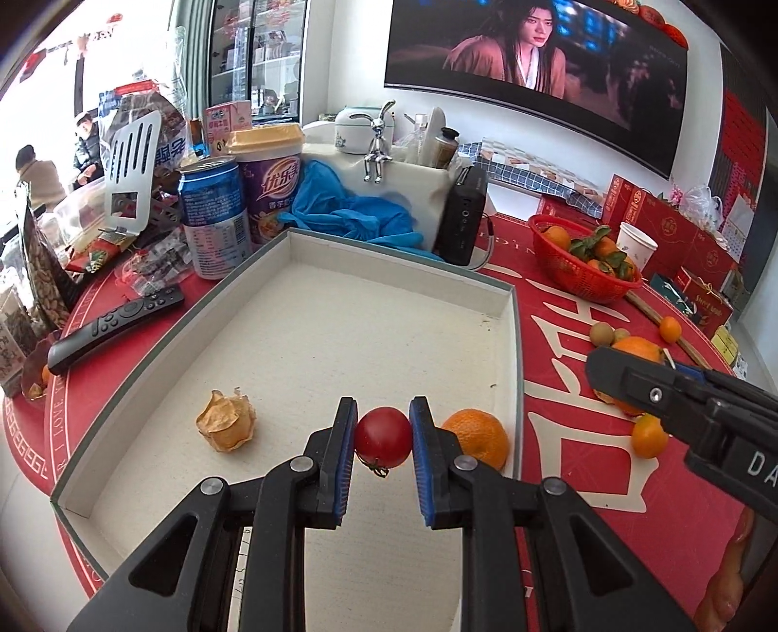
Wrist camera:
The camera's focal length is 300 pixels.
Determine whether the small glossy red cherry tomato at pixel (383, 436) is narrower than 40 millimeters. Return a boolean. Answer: True
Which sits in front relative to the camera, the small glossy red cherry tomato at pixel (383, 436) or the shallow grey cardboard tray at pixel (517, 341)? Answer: small glossy red cherry tomato
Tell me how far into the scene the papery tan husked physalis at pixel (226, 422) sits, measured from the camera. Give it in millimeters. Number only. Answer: 125
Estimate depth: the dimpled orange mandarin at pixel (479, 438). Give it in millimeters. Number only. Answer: 127
